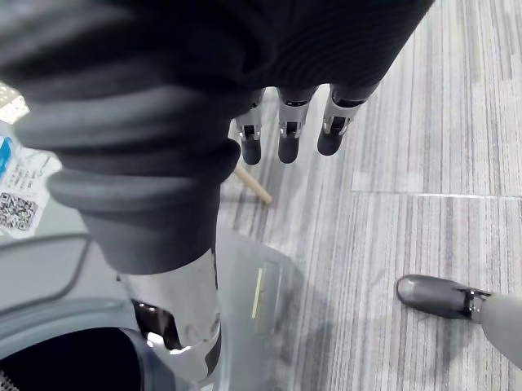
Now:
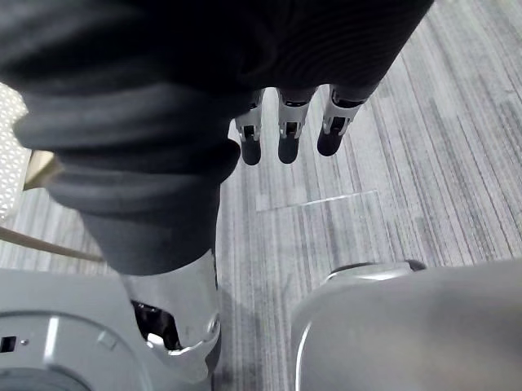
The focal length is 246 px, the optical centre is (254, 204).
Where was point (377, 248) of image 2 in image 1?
[507, 267]
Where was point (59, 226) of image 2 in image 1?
hidden
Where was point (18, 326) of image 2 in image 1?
hidden
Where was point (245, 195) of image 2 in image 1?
[339, 169]
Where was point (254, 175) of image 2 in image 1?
[355, 149]
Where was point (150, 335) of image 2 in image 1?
on the gripper
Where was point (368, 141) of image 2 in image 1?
[520, 136]
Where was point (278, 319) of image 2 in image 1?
[358, 315]
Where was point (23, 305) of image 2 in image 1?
hidden
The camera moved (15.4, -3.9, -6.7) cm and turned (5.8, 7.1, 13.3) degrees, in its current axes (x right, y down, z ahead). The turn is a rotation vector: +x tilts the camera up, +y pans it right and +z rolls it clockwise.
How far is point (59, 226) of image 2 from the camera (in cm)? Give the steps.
Same point in image 1: hidden, so can't triangulate
Estimated depth ≈ 102.2 cm
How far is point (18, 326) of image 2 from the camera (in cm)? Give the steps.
Same point in image 1: hidden, so can't triangulate
Estimated depth ≈ 29.1 cm
